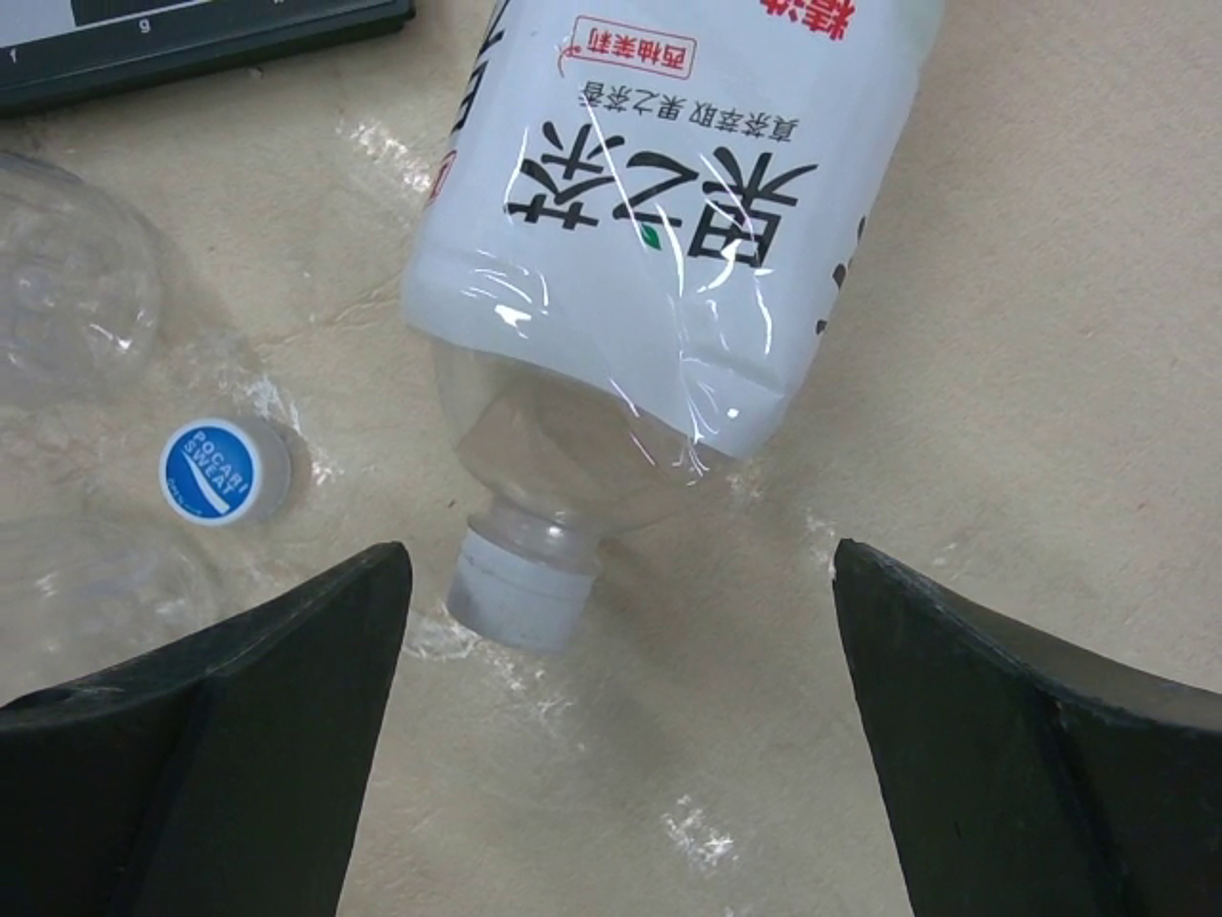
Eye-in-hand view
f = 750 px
Quick one: the cap at (x=524, y=602) wider than 40 mm? Answer: Nope
with the cap at (x=524, y=602) as reference, is the labelled bottle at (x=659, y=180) up or down in the image Answer: Up
